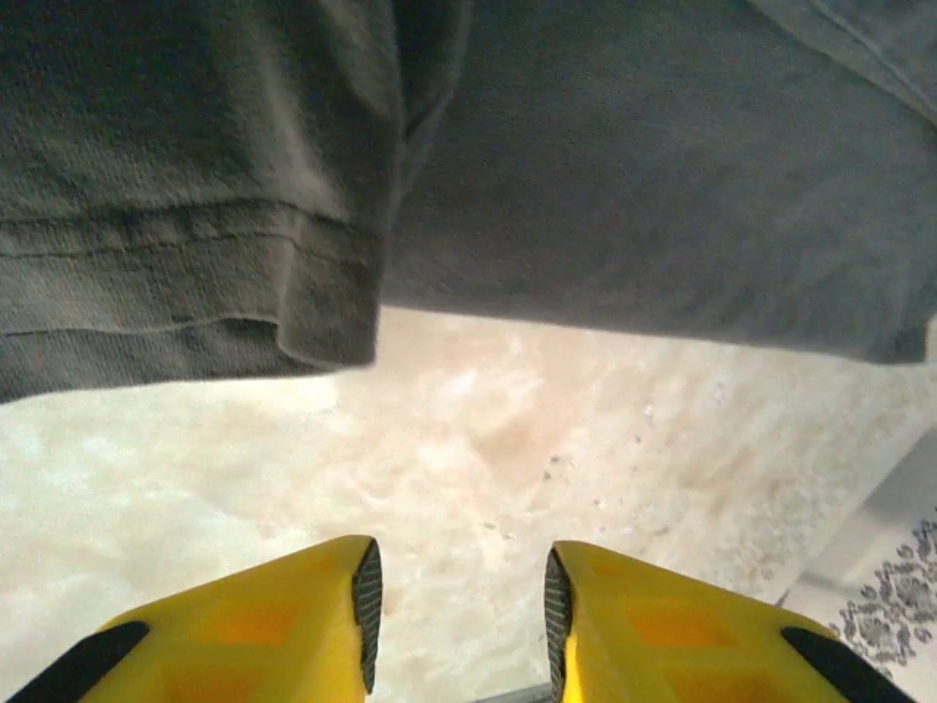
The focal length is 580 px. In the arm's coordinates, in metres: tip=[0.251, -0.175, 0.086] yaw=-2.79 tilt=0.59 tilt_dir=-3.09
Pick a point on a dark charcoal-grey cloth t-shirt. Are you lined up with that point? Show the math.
Dark charcoal-grey cloth t-shirt: pixel (232, 175)
Going straight down, the gripper lands at: (304, 348)
Offset right in the picture ≈ -0.009 m
Offset up in the picture ≈ 0.048 m
Picture right, in the arm's axes = (cos(yaw), sin(yaw)) = (cos(-2.79), sin(-2.79)) = (-0.939, -0.344)
Picture up, in the arm's axes = (-sin(yaw), cos(yaw)) = (0.344, -0.939)
Move = offset right * picture right + offset up * picture up = -0.009 * (-0.939, -0.344) + 0.048 * (0.344, -0.939) = (0.025, -0.042) m
New position = tip + move = (0.251, -0.175) + (0.025, -0.042) = (0.276, -0.217) m
Length of the move = sqrt(0.025^2 + (-0.042)^2) = 0.049 m
Lined up (within 0.02 m)? 0.049 >= 0.02, so no
